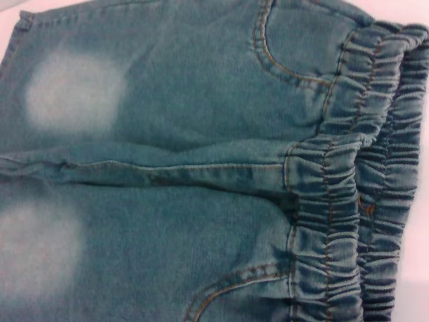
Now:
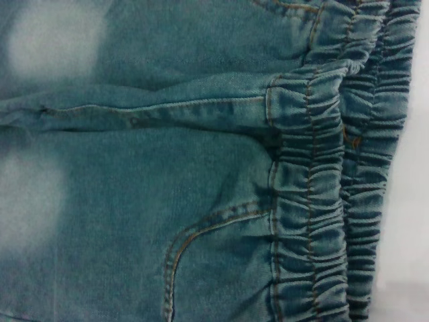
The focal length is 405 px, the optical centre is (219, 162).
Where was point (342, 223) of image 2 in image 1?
[359, 290]
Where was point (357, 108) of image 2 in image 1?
[371, 178]
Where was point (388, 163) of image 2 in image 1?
[401, 231]
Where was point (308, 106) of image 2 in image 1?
[324, 176]
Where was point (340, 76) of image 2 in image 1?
[355, 150]
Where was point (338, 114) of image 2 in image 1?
[354, 184]
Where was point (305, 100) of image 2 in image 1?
[322, 171]
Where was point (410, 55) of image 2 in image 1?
[418, 129]
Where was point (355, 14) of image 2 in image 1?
[366, 90]
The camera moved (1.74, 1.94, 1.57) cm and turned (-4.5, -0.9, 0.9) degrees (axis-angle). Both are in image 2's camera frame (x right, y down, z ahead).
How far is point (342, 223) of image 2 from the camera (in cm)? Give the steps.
Same point in image 1: (359, 290)
Lens distortion: small
With the camera's turn undone = (359, 290) rotated by (4.5, 0.9, -0.9) degrees = (365, 254)
Disparity in y = 254 - 223 = 31 px
Pixels from centre = 254 - 162 = 92 px
Depth = (focal length · move down - pixels from centre · move ahead) / disparity = (405 · 1.94 - 92 · 1.57) / 31 = (785.7 - 144.44) / 31 = 641.26 / 31 = 20.7 cm
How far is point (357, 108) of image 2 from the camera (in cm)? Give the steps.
Same point in image 1: (371, 178)
Lens distortion: small
With the camera's turn undone = (371, 178) rotated by (4.5, 0.9, -0.9) degrees = (378, 144)
Disparity in y = 144 - 108 = 36 px
Pixels from centre = 144 - 162 = -18 px
Depth = (focal length · move down - pixels from centre · move ahead) / disparity = (405 · 1.94 - (-18) · 1.57) / 36 = (785.7 - (-28.26)) / 36 = 813.96 / 36 = 22.6 cm
